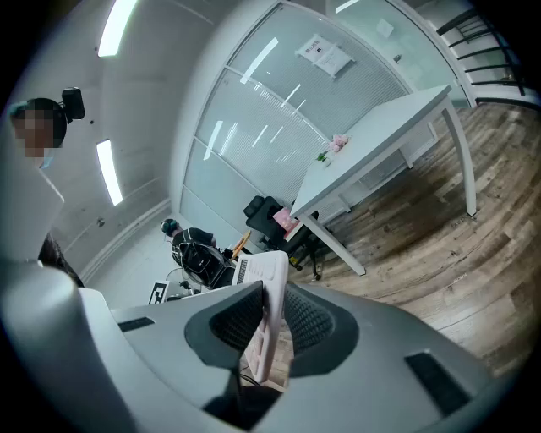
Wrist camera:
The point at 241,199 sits 6.8 ft from the camera.
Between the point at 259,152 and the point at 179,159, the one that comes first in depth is the point at 259,152.
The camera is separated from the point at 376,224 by 3.4 ft.
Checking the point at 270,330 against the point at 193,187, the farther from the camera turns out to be the point at 193,187.
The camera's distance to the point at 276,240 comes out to 5.0 ft.
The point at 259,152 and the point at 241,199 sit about 2.7 ft from each other.
